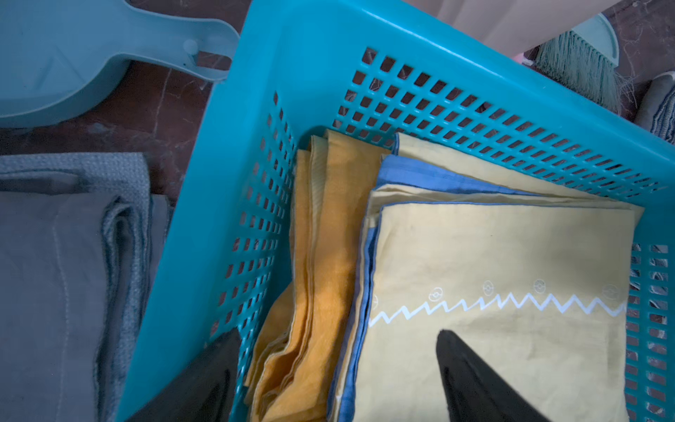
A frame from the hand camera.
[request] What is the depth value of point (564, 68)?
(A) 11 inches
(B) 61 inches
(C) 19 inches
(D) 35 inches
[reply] A
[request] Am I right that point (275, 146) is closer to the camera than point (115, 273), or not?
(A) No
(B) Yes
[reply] B
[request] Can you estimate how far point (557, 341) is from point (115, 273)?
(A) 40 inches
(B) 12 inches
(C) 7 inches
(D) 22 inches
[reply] B
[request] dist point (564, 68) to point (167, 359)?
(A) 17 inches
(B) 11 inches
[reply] A
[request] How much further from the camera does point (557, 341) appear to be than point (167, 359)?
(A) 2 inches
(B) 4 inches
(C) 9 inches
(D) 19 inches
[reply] B
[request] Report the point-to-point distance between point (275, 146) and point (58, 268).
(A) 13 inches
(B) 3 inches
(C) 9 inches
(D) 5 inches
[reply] D
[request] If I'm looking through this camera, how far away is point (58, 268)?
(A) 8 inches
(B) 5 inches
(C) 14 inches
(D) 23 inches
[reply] B
